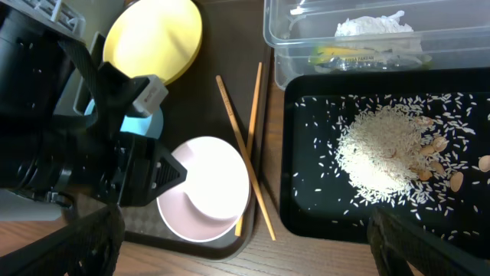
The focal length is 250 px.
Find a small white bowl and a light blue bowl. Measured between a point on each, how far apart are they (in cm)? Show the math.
Small white bowl: at (203, 205), depth ≈ 32.8 cm
Light blue bowl: at (145, 126), depth ≈ 34.8 cm
Difference across the image ≈ 13.4 cm
Depth difference = 34.8 - 32.8 = 2.0 cm
Distance = √(difference across the image² + depth difference²) = √(13.4² + 2.0²) = 13.5 cm
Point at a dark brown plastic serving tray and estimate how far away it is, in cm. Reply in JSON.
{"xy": [314, 218], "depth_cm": 29.5}
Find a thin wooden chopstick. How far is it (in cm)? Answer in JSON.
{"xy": [266, 215], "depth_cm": 30.3}
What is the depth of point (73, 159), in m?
0.178
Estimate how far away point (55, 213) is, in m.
0.381
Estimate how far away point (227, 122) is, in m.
0.354
